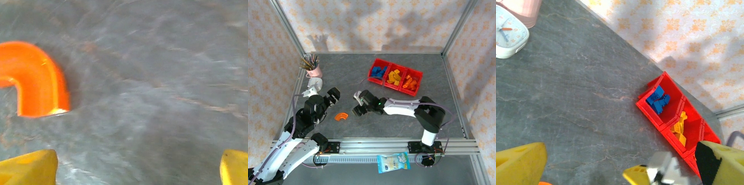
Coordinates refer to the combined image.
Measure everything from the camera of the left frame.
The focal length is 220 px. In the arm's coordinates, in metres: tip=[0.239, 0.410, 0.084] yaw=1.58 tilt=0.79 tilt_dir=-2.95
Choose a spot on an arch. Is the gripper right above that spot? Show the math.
Arch: pixel (30, 80)
Spot straight below the gripper: (155, 156)
Offset right in the image ≈ -0.097 m
Offset up in the image ≈ 0.058 m
Image right, in the arm's axes = (cos(yaw), sin(yaw)) = (cos(1.58), sin(1.58)) = (-0.009, 1.000)
Image up, in the arm's axes = (-sin(yaw), cos(yaw)) = (-1.000, -0.009)
Move = offset right × image right + offset up × image up = -0.097 × (-0.009, 1.000) + 0.058 × (-1.000, -0.009) = (-0.057, -0.098) m
Target = tip + move = (0.239, 0.410) + (-0.057, -0.098) = (0.182, 0.312) m
Distance to move = √((-0.057)² + (-0.098)²) = 0.113 m
Lined up (within 0.02 m)? 0.113 ≥ 0.02, so no
